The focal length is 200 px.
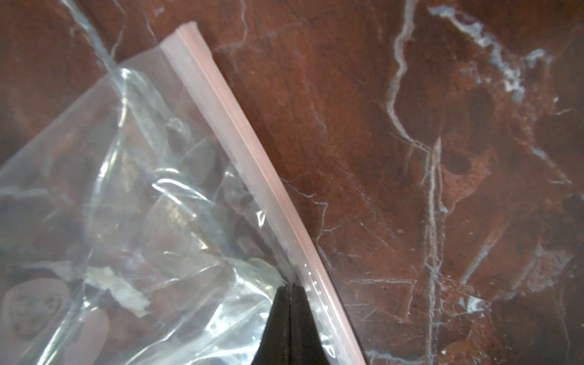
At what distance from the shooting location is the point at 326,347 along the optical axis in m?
0.11

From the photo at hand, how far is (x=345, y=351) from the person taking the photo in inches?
4.39

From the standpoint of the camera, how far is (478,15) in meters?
0.08

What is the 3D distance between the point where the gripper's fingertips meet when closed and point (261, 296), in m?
0.02

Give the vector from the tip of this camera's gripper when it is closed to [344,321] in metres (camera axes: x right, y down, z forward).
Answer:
(0.029, 0.019, 0.013)

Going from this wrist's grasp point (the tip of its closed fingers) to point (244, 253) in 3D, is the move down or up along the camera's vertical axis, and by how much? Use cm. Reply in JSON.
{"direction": "up", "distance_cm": 1.9}

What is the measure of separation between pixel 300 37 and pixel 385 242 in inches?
3.63

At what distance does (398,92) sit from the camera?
8.3 centimetres

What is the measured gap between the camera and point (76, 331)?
0.10 m

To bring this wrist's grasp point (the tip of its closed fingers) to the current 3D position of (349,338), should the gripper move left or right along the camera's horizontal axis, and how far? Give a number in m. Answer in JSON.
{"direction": "right", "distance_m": 0.032}

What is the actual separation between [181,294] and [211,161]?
0.208 ft

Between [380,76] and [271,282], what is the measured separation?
98mm

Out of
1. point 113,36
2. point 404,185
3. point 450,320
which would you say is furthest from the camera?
point 450,320

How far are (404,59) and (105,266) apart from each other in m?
0.15

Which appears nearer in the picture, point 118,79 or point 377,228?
point 118,79

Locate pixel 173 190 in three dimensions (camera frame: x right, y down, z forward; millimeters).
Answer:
(-49, 4, 86)

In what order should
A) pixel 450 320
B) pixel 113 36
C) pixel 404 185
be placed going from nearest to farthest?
pixel 113 36 < pixel 404 185 < pixel 450 320

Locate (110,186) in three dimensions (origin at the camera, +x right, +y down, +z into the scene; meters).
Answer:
(-0.074, 0.002, 0.083)

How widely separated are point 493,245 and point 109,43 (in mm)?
188

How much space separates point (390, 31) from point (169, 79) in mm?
85

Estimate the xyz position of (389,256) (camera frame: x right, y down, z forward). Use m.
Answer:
(0.049, 0.035, 0.101)

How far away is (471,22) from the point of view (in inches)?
3.13

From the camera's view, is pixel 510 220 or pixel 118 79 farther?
pixel 510 220

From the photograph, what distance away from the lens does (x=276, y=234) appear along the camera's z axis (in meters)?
0.09

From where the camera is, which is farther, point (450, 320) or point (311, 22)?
point (450, 320)

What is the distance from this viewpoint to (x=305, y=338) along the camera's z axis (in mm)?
64

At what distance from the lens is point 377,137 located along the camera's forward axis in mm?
87
